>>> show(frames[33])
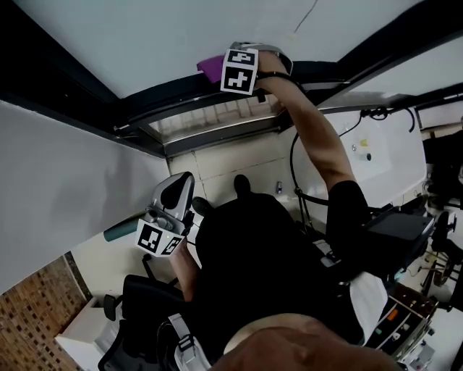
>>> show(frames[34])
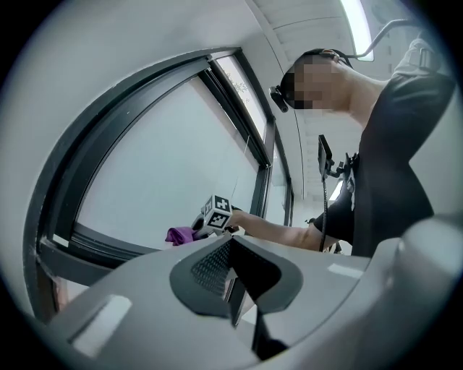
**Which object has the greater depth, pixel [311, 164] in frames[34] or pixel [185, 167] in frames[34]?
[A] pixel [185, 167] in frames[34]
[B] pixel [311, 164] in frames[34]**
[B] pixel [311, 164] in frames[34]

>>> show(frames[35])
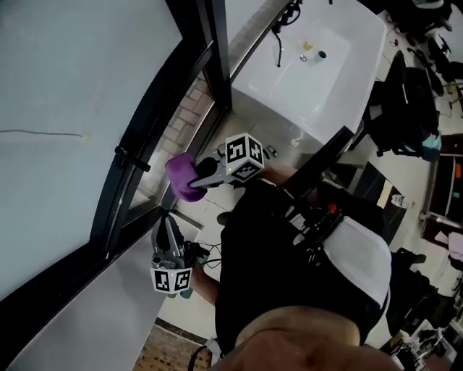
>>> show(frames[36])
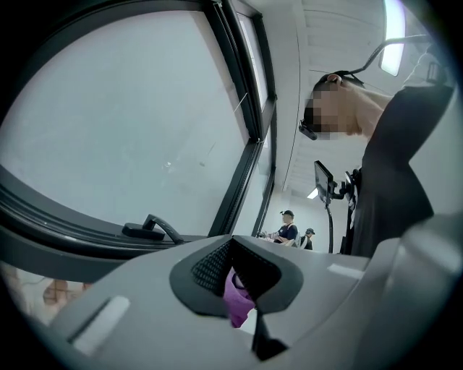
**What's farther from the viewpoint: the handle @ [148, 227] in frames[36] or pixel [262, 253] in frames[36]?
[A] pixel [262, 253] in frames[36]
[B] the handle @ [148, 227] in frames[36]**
[B] the handle @ [148, 227] in frames[36]

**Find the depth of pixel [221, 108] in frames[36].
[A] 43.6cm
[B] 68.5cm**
[A] 43.6cm

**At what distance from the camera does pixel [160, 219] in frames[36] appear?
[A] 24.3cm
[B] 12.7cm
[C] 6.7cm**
[A] 24.3cm

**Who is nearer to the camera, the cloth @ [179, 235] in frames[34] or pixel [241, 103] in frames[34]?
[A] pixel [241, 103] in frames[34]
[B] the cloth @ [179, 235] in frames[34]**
[B] the cloth @ [179, 235] in frames[34]

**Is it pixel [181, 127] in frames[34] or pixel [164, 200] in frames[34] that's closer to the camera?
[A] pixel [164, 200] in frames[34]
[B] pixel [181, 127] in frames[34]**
[A] pixel [164, 200] in frames[34]

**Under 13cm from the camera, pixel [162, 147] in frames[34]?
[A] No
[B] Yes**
[A] No

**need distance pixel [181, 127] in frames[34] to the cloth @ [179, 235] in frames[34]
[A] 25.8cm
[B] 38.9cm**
[B] 38.9cm

